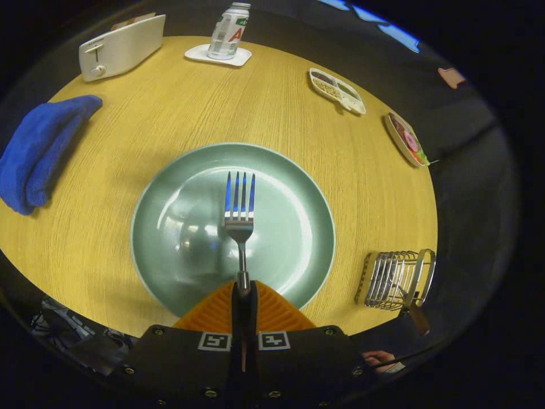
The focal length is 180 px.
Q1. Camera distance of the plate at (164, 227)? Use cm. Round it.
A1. Approx. 14 centimetres.

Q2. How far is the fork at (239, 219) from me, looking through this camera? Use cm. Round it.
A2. Approx. 14 centimetres.

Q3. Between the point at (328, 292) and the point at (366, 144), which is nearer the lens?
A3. The point at (328, 292).

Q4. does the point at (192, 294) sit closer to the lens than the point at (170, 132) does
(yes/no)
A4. Yes.

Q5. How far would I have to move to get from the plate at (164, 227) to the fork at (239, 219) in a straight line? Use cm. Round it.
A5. Approx. 7 centimetres.

